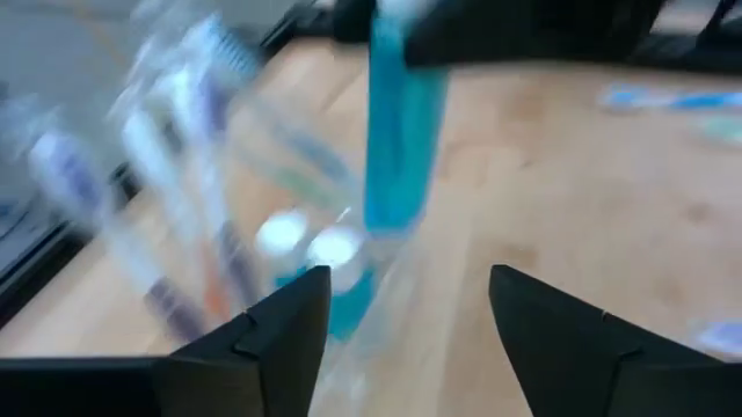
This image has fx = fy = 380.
Pointing the fingers straight at the toothbrush near <75, 189> calls for a shift of 0.114 metres left and 0.019 metres up.
Along the gripper's pointing direction, the small blue bottle near <408, 90> lies ahead of the fingertips by 0.010 metres.
To bring the jaws onto the small blue bottle near <408, 90> vertically in the wrist view, the gripper should travel 0.052 metres up.
Only counting the approach direction, the toothbrush near <75, 189> is forward of the fingertip plane by 0.028 metres.
